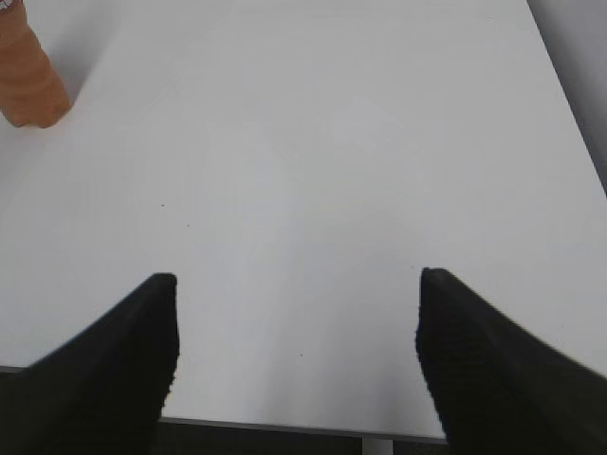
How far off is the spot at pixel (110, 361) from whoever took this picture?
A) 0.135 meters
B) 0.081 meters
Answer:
B)
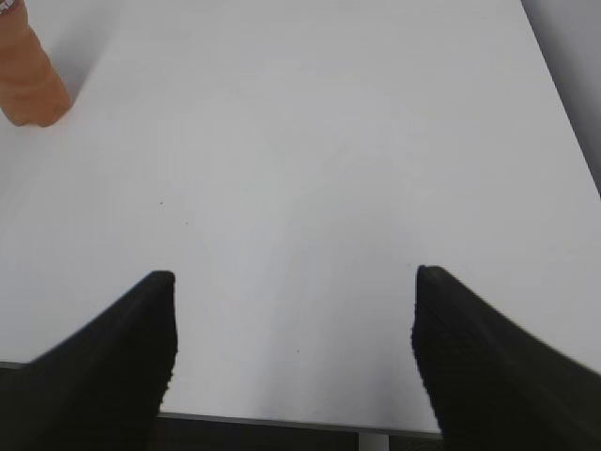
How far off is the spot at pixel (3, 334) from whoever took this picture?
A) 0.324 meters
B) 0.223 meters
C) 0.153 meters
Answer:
A)
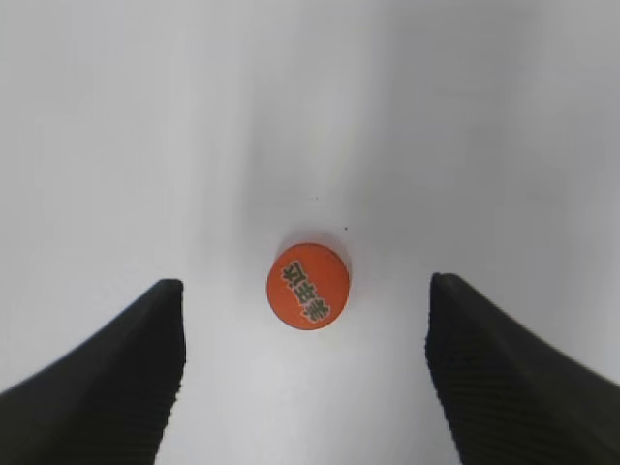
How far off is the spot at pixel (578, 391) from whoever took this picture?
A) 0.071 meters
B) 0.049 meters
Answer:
A)
